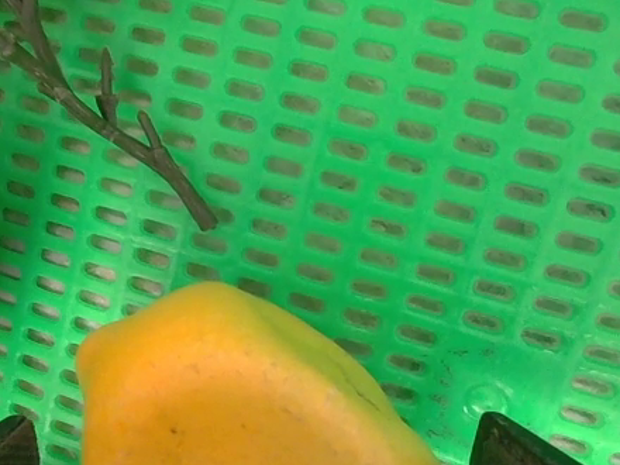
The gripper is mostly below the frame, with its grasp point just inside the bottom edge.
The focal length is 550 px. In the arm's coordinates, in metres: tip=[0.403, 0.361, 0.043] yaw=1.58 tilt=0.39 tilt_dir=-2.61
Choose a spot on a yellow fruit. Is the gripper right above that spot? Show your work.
Yellow fruit: at (251, 457)
Spot straight below the gripper: (253, 444)
Offset right in the picture ~ 0.002 m
Offset up in the picture ~ 0.005 m, ignoring height (the point only appears below the landing spot because of the viewpoint)
Picture right, in the arm's axes = (cos(yaw), sin(yaw)) = (cos(1.58), sin(1.58)) = (-0.009, 1.000)
Picture up, in the arm's axes = (-sin(yaw), cos(yaw)) = (-1.000, -0.009)
Move = offset right * picture right + offset up * picture up = 0.002 * (-0.009, 1.000) + 0.005 * (-1.000, -0.009) = (-0.005, 0.002) m
Target = tip + move = (0.403, 0.361) + (-0.005, 0.002) = (0.398, 0.363) m
Distance to move = sqrt((-0.005)**2 + 0.002**2) = 0.005 m
Lined up (within 0.02 m)? 0.005 < 0.02, so yes
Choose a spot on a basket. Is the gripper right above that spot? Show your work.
Basket: at (423, 104)
Spot straight below the gripper: (253, 444)
Offset right in the picture ~ 0.029 m
Offset up in the picture ~ 0.060 m
Picture right, in the arm's axes = (cos(yaw), sin(yaw)) = (cos(1.58), sin(1.58)) = (-0.009, 1.000)
Picture up, in the arm's axes = (-sin(yaw), cos(yaw)) = (-1.000, -0.009)
Move = offset right * picture right + offset up * picture up = 0.029 * (-0.009, 1.000) + 0.060 * (-1.000, -0.009) = (-0.060, 0.028) m
Target = tip + move = (0.403, 0.361) + (-0.060, 0.028) = (0.343, 0.389) m
Distance to move = sqrt((-0.060)**2 + 0.028**2) = 0.066 m
Lined up (within 0.02 m)? 0.066 >= 0.02, so no
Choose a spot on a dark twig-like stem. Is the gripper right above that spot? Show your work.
Dark twig-like stem: at (41, 62)
Spot straight below the gripper: (253, 444)
Offset right in the picture ~ -0.046 m
Offset up in the picture ~ 0.069 m
Picture right, in the arm's axes = (cos(yaw), sin(yaw)) = (cos(1.58), sin(1.58)) = (-0.009, 1.000)
Picture up, in the arm's axes = (-sin(yaw), cos(yaw)) = (-1.000, -0.009)
Move = offset right * picture right + offset up * picture up = -0.046 * (-0.009, 1.000) + 0.069 * (-1.000, -0.009) = (-0.069, -0.047) m
Target = tip + move = (0.403, 0.361) + (-0.069, -0.047) = (0.334, 0.314) m
Distance to move = sqrt((-0.069)**2 + (-0.047)**2) = 0.083 m
Lined up (within 0.02 m)? 0.083 >= 0.02, so no
